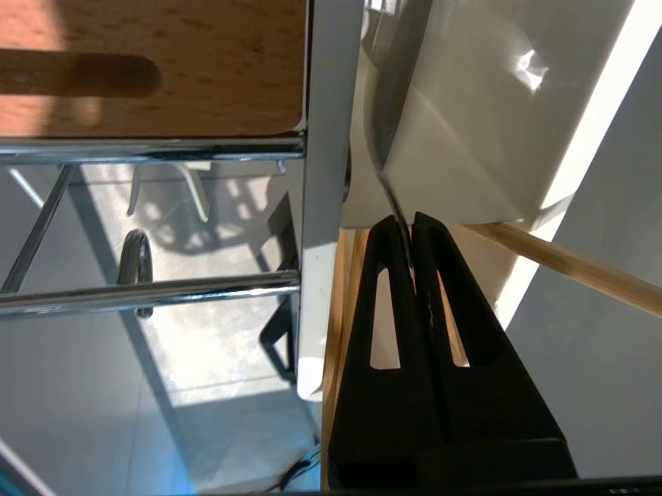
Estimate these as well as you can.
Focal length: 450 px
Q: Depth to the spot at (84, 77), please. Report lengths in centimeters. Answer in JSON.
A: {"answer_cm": 9.0}
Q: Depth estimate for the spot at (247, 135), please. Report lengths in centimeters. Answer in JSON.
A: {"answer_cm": 10.2}
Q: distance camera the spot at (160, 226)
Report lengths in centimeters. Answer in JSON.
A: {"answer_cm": 92.1}
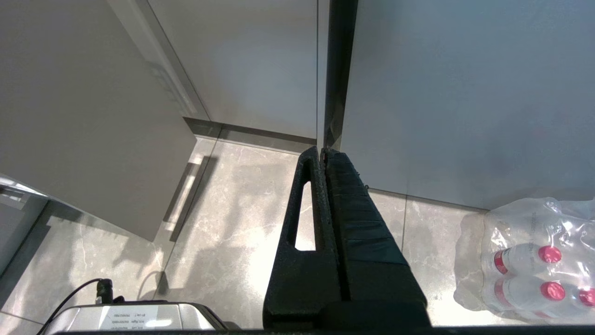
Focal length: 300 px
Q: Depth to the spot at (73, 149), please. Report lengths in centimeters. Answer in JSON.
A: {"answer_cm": 51.3}
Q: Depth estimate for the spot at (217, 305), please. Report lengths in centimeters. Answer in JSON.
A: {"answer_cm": 74.3}
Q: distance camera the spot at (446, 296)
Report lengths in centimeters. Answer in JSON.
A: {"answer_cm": 69.2}
